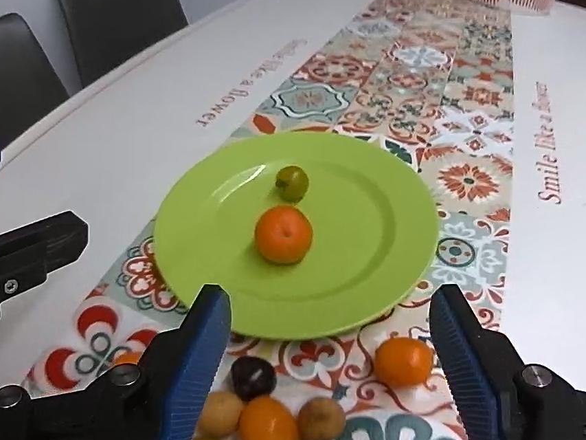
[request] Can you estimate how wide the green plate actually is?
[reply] 0.215 m
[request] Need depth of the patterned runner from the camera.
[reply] 0.549 m
